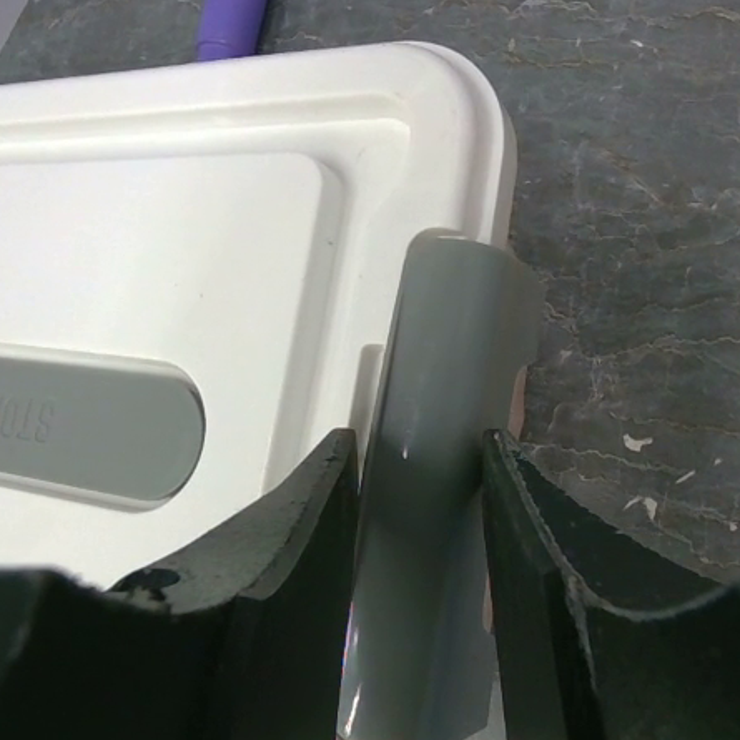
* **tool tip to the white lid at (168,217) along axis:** 0.07 m
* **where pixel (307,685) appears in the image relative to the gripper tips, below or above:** below
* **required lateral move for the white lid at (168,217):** left
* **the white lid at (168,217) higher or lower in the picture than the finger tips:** higher
